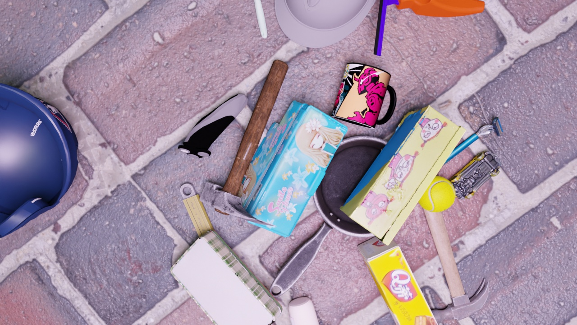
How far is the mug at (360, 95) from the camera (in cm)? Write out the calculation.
Edge pixels: (375, 67), (357, 125)
True span across the view ≈ 11.0 cm
Span in pixels = √((375 - 357)² + (125 - 67)²) = 61 px
Focal length ≈ 410 px
Depth = focal length · true span / span in pixels = 410 · 11.0 / 61 = 73.9 cm
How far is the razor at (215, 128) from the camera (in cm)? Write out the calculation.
Edge pixels: (239, 93), (191, 154)
True span across the view ≈ 14.6 cm
Span in pixels = √((239 - 191)² + (154 - 93)²) = 78 px
Depth = focal length · true span / span in pixels = 410 · 14.6 / 78 = 76.7 cm
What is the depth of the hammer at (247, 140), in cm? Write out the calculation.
Edge pixels: (275, 60), (229, 214)
True span across the view ≈ 28.1 cm
Span in pixels = √((275 - 229)² + (214 - 60)²) = 161 px
Depth = focal length · true span / span in pixels = 410 · 28.1 / 161 = 71.6 cm
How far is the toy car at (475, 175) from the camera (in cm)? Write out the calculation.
Edge pixels: (455, 193), (496, 157)
True span across the view ≈ 10.2 cm
Span in pixels = √((496 - 455)² + (193 - 157)²) = 55 px
Depth = focal length · true span / span in pixels = 410 · 10.2 / 55 = 76.0 cm
